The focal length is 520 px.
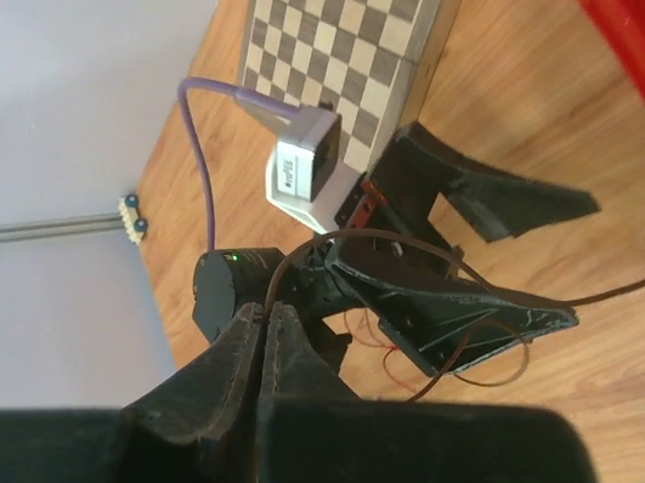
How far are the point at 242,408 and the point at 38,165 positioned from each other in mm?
984

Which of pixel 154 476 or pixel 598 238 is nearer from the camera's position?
pixel 154 476

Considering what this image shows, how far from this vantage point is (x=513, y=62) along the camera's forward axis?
1.376ft

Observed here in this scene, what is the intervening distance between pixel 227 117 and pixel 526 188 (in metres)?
0.534

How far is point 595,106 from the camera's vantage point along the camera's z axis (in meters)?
0.377

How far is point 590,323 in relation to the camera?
1.306 feet

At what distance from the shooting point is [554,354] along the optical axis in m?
0.423

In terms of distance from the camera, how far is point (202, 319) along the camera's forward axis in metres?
0.349

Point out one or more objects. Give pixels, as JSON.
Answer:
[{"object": "thin dark brown cable", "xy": [623, 290]}]

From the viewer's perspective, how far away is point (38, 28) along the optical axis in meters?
0.660

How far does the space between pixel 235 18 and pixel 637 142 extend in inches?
21.29

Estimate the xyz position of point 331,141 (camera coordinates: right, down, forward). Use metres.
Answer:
(0.004, -0.056, 0.297)

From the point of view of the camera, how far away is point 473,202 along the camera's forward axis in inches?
13.82

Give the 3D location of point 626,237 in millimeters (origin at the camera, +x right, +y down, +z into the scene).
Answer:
(207, -3, 373)

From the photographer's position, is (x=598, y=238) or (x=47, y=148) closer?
(x=598, y=238)

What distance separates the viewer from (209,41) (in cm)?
77.9

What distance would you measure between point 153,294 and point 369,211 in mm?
890

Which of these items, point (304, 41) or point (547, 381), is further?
point (304, 41)
